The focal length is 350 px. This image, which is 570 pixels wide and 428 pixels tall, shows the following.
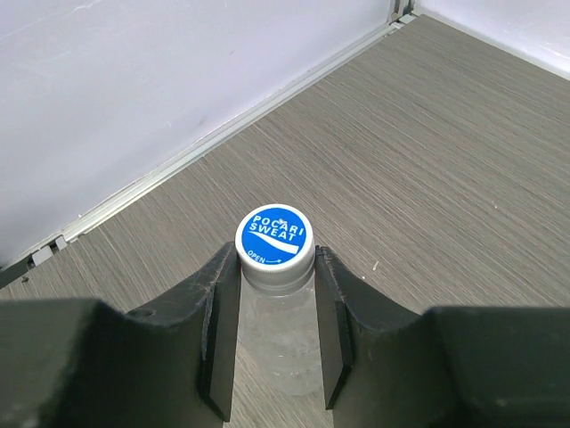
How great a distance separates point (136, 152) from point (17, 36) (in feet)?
0.573

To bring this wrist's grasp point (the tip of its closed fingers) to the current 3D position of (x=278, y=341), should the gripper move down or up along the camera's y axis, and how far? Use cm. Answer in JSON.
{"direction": "down", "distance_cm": 4.5}

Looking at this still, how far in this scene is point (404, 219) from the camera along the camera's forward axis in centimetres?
36.4

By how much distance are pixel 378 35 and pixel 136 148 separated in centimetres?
39.7

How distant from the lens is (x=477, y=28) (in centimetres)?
52.0

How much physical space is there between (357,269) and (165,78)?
0.313 metres

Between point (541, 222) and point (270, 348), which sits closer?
point (270, 348)

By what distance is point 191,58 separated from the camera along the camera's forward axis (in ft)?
1.374

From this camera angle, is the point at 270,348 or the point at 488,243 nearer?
the point at 270,348

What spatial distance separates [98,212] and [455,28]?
0.565 meters

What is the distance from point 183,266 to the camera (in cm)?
36.2

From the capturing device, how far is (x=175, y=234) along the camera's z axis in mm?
382

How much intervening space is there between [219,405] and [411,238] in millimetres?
298

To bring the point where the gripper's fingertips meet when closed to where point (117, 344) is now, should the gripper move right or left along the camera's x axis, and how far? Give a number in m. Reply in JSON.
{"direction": "left", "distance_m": 0.018}

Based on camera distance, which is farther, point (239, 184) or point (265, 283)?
point (239, 184)

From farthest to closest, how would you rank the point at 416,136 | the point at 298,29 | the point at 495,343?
the point at 298,29 > the point at 416,136 > the point at 495,343

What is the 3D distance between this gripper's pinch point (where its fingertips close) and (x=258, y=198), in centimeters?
25.1

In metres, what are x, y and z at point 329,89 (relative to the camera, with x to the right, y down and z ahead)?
(0.059, -0.170, 0.477)

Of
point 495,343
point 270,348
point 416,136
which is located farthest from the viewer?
point 416,136

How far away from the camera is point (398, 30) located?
529mm

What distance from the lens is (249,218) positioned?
0.129 meters

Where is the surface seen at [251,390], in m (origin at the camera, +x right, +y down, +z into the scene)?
(-0.030, 0.150, 0.295)

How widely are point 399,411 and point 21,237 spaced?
1.640 ft

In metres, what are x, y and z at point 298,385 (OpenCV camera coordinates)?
(0.010, 0.134, 0.271)

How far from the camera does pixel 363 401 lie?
0.220 feet

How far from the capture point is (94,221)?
41.8 centimetres

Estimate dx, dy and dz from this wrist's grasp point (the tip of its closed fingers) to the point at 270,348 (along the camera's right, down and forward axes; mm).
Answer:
(-5, 50, 27)
